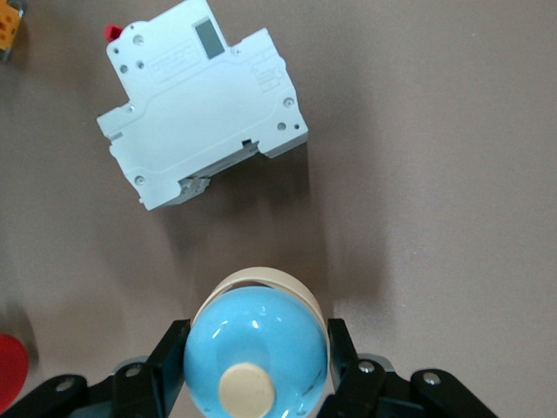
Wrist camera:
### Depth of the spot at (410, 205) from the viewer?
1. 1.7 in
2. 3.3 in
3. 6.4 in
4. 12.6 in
3

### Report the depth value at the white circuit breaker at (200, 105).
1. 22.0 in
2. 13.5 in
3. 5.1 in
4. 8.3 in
3

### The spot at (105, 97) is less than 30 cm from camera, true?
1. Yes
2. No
1

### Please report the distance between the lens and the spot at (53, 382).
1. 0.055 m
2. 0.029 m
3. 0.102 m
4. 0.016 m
3

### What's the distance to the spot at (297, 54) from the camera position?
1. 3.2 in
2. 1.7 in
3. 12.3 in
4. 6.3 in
4

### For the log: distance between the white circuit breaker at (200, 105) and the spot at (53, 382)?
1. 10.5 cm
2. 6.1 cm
1

